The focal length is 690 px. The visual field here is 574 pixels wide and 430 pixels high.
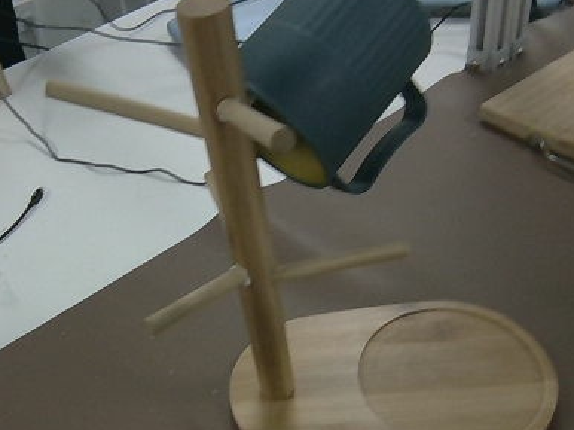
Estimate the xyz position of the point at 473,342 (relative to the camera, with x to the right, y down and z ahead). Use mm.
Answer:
(132, 91, 497)

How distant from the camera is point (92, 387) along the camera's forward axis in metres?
0.502

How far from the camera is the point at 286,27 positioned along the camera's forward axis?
1.153ft

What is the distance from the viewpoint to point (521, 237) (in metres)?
0.586

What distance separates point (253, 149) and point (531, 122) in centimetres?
41.5

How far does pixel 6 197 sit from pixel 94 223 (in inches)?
5.75

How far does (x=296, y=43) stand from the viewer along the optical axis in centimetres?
34.5

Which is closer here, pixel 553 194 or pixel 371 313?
pixel 371 313

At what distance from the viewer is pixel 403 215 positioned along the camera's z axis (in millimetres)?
619

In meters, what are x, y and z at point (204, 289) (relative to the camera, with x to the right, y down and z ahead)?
(-0.043, 0.039, 0.361)

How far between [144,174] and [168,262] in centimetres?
30.7

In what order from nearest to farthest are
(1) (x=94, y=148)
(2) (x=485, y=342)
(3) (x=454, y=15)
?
(2) (x=485, y=342) → (1) (x=94, y=148) → (3) (x=454, y=15)

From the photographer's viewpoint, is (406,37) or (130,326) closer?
(406,37)

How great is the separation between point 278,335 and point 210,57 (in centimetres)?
19.1

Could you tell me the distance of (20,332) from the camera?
27.31 inches

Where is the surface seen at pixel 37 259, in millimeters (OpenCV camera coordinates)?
(-288, 51, 779)

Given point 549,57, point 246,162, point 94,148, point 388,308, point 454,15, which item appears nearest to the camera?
point 246,162

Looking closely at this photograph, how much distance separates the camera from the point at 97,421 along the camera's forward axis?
0.478 meters

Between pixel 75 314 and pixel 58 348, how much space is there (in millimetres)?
36

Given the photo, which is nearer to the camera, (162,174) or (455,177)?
(455,177)

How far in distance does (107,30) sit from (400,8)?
0.958 m

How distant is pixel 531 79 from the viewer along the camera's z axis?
2.403 ft

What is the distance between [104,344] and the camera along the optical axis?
53.3cm
